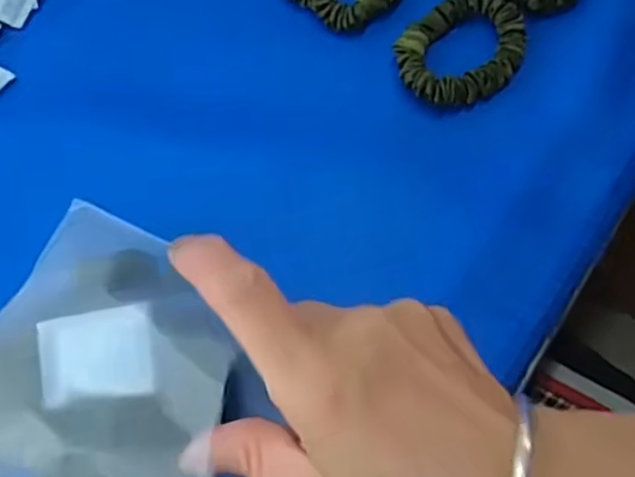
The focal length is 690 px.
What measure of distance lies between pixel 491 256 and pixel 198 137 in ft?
0.540

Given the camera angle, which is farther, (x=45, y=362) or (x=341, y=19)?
(x=341, y=19)

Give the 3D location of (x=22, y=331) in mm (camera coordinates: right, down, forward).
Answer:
(-114, 35, 285)

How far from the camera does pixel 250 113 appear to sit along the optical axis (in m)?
0.374

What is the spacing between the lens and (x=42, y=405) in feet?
0.886

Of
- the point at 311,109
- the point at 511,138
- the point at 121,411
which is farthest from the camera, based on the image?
the point at 311,109

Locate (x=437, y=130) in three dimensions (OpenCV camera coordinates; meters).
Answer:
(0.062, -0.056, 0.350)

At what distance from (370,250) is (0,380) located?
0.165 meters

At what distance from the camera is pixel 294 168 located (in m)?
0.362

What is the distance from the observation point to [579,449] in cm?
21.0

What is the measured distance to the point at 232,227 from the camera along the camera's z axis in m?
0.353

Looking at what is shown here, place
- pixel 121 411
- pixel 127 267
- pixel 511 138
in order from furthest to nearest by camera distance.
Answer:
pixel 511 138 > pixel 127 267 > pixel 121 411

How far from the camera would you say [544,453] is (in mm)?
204

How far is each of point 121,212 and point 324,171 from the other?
10.3 cm

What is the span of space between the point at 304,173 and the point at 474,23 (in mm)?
125

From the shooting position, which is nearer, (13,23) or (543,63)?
(543,63)

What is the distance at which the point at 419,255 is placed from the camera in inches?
13.08

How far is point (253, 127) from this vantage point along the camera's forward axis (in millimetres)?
372

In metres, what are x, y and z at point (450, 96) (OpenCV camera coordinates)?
(0.067, -0.072, 0.342)

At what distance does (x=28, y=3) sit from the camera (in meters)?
0.399

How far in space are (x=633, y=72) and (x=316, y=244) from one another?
0.614 feet

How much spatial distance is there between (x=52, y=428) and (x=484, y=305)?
0.181 meters

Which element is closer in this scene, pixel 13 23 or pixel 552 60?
pixel 552 60
